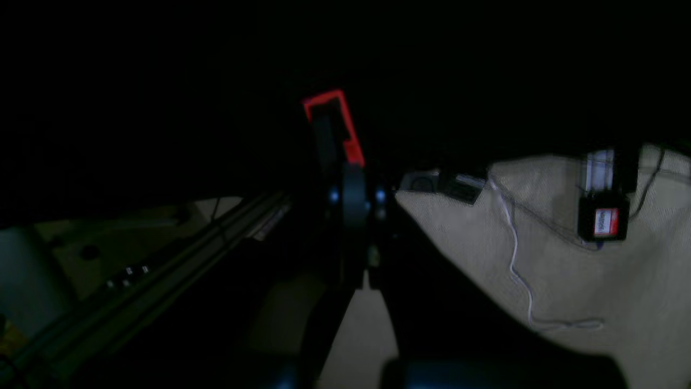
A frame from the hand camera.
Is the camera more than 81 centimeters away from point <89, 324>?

No

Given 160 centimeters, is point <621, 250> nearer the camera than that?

Yes

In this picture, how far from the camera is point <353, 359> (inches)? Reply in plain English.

From the viewpoint of this photo, point <353, 359> is 53.1 inches away.

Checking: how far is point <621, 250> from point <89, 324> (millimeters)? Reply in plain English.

As the crow flies, point <621, 250> to point <89, 324> is 1307 millimeters.

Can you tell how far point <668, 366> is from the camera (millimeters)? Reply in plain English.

Point <668, 366> sits 998 millimeters from the camera.

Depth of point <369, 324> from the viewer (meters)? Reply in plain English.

The estimated depth of point <369, 324> from the camera is 1.268 meters.

